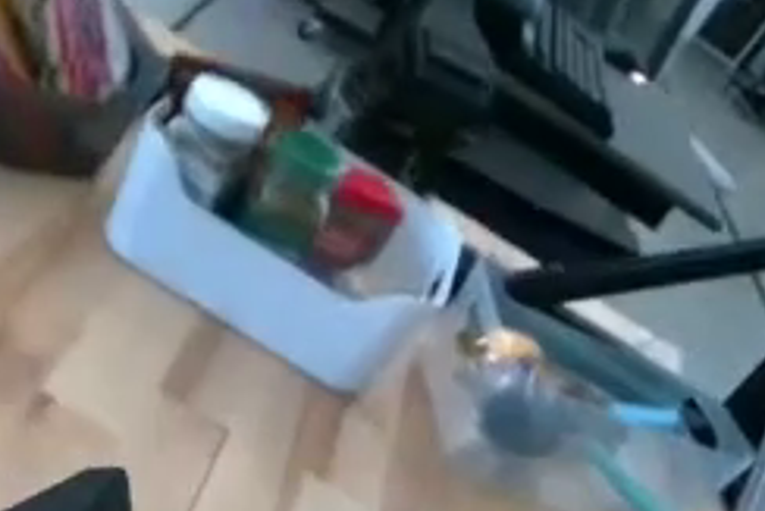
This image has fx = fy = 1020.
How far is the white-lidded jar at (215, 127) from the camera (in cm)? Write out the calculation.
Physical span: about 6.1 cm
Edge pixels: (185, 184), (239, 84)
Span in pixels = sqrt((239 - 185)^2 + (184 - 84)^2) = 114 px
Depth = focal length * physical span / span in pixels = 1020 * 6.1 / 114 = 54.6 cm
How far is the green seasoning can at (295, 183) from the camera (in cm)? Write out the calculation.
Physical span: about 6.6 cm
Edge pixels: (273, 245), (314, 134)
Span in pixels = sqrt((314 - 273)^2 + (245 - 134)^2) = 118 px
Depth = focal length * physical span / span in pixels = 1020 * 6.6 / 118 = 57.1 cm
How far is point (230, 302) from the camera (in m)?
0.581
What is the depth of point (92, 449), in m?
0.453
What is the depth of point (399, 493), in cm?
55.6
